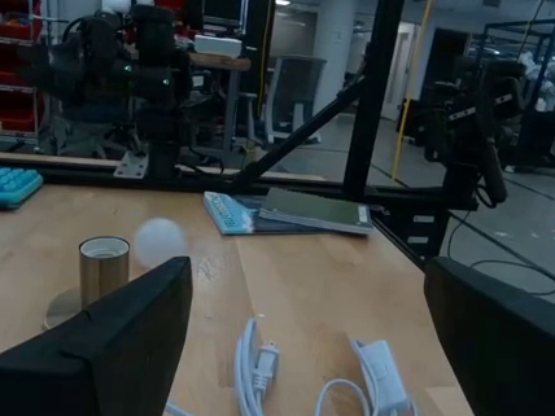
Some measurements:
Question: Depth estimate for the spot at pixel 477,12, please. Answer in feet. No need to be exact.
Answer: about 16 ft

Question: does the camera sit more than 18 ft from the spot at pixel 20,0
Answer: no

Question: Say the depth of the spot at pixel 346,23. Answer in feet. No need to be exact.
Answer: about 16 ft

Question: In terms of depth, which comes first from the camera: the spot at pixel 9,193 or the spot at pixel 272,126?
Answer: the spot at pixel 9,193

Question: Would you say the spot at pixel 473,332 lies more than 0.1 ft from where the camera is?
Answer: yes

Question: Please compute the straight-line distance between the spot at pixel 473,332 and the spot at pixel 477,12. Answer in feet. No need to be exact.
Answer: about 19 ft

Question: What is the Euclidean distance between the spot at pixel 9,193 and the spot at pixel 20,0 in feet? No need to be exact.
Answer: about 10 ft

